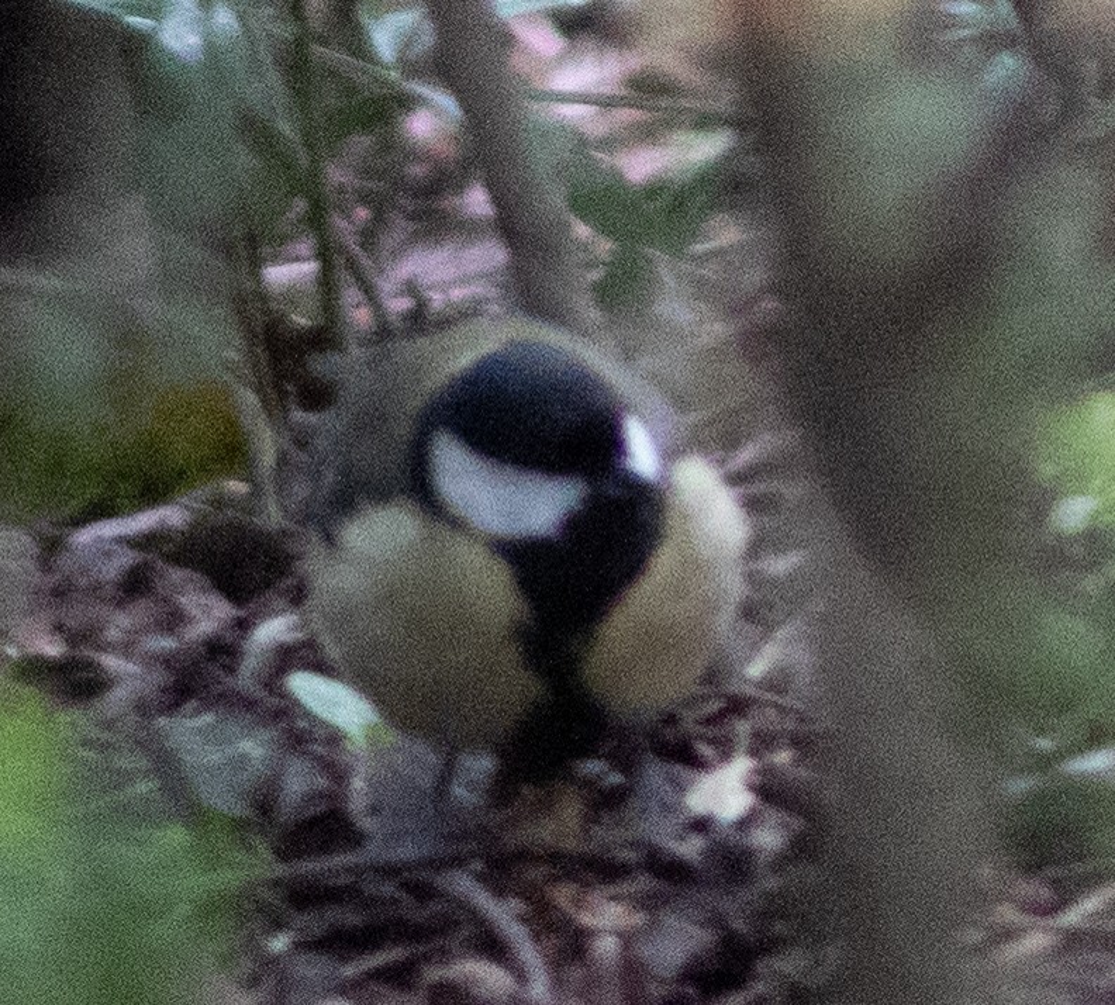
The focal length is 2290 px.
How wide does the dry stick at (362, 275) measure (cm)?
0.4 centimetres
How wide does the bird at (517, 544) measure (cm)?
6.8 centimetres
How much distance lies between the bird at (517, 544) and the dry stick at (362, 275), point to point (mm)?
109 millimetres
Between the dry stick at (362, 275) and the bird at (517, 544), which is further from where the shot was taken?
the dry stick
